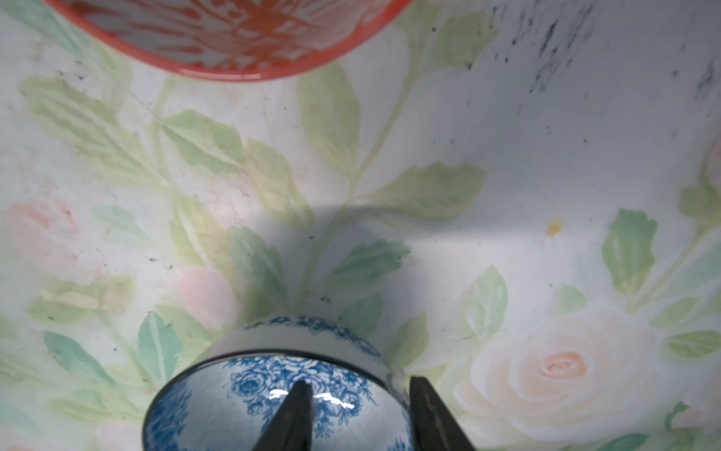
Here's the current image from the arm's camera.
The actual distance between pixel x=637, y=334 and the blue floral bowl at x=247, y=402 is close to 0.231 m.
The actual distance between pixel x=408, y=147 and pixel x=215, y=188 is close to 0.092 m.
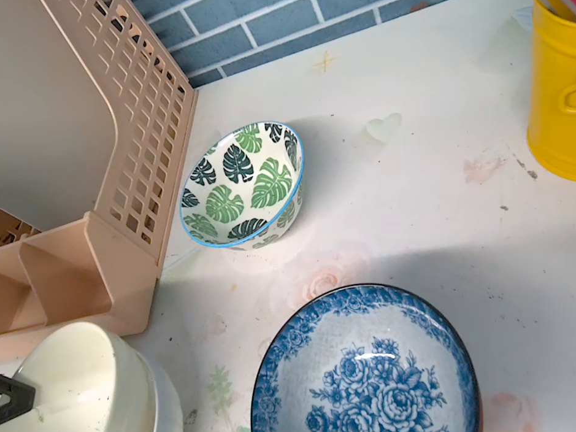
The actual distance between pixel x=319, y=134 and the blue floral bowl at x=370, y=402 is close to 0.263 m.
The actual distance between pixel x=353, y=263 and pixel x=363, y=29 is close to 0.303 m.
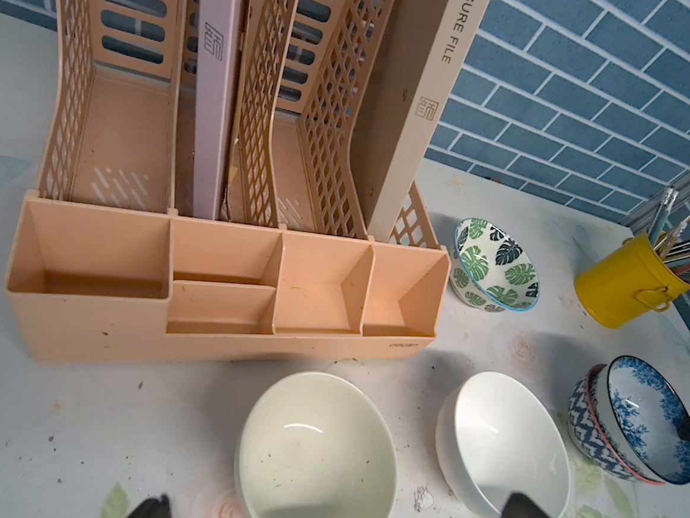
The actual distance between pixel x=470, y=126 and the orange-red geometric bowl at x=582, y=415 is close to 0.413 m.
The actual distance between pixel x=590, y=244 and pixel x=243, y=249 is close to 0.658 m.
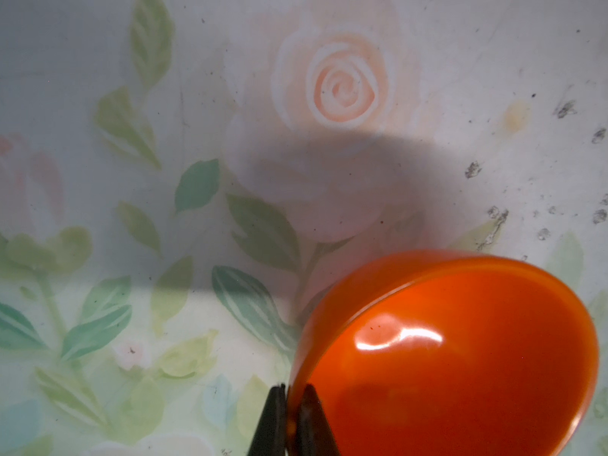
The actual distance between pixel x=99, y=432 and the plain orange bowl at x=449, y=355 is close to 0.198 m.
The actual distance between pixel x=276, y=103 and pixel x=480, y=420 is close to 0.162 m.
